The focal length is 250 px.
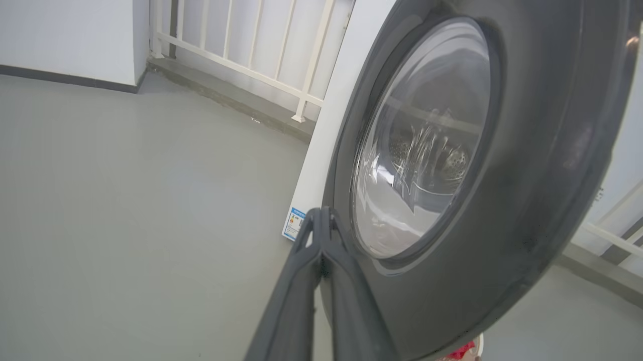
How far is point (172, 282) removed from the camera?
20.10 inches

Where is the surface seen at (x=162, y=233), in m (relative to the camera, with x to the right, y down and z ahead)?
(-0.388, 0.147, 0.595)

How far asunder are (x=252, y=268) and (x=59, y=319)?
14.01 inches

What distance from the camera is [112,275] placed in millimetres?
478

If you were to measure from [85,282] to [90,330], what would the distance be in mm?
102

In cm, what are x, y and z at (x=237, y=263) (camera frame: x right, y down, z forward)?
(-20.6, 22.4, 60.9)

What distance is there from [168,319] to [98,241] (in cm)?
24.6

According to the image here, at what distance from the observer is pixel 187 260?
0.56m

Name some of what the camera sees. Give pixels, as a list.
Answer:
- door [553, 151]

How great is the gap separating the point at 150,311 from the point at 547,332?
1.16 m

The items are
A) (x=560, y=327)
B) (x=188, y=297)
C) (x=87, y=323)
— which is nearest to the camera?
(x=87, y=323)

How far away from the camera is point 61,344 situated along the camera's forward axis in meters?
0.36

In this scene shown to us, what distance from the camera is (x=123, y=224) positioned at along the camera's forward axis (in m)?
0.57

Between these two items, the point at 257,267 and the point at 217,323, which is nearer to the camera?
the point at 217,323

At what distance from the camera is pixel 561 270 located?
1.13 m

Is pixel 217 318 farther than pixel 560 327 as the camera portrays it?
No

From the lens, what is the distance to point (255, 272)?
60.6 centimetres

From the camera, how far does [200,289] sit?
522 mm
